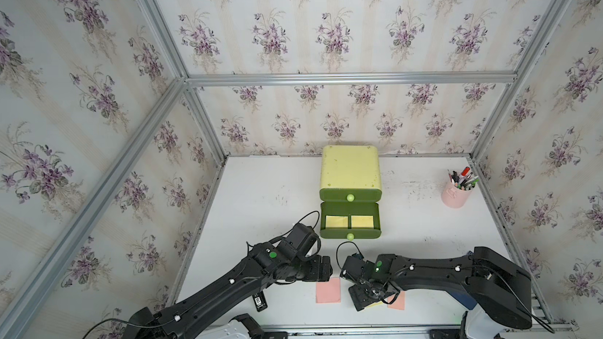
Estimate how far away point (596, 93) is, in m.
0.727
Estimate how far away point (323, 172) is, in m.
0.880
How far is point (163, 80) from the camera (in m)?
0.870
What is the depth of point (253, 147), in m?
1.227
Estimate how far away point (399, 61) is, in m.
0.950
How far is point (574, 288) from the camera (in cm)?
78.4
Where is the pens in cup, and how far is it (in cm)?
(465, 180), 101.5 cm
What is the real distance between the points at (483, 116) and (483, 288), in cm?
89.9
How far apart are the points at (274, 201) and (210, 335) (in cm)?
57.6
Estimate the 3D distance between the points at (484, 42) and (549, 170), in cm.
48.2
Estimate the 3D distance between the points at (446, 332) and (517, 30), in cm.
96.9
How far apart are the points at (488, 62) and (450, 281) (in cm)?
82.9
